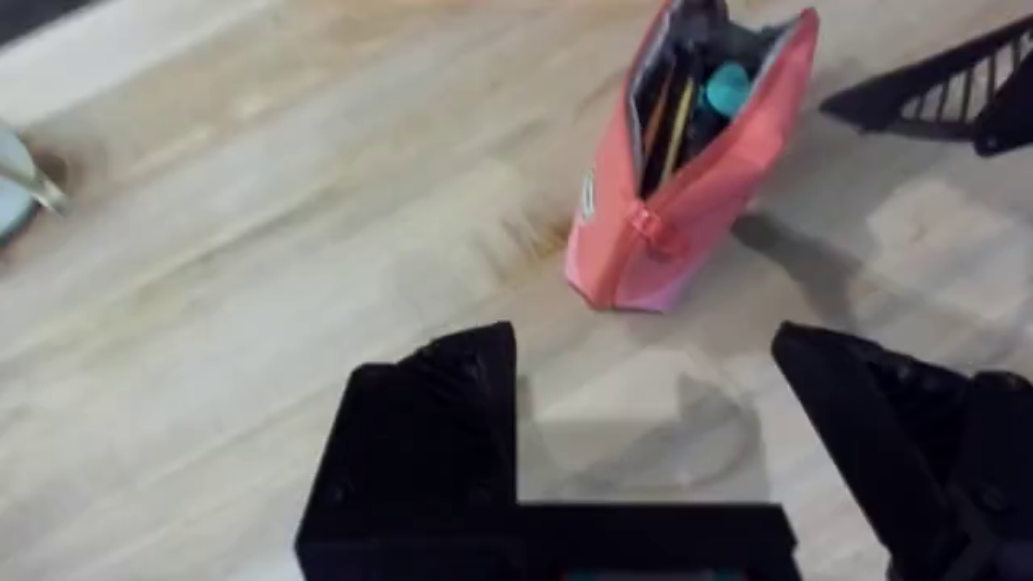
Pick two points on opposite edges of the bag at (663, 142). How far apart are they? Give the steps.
Actual size ≈ 10.1 cm
Opposite edges: (612, 121), (759, 181)
Apparent size = √((759 − 612)² + (181 − 121)²) = 159 px
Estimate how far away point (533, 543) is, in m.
0.104
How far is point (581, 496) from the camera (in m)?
0.377
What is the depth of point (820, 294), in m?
0.402
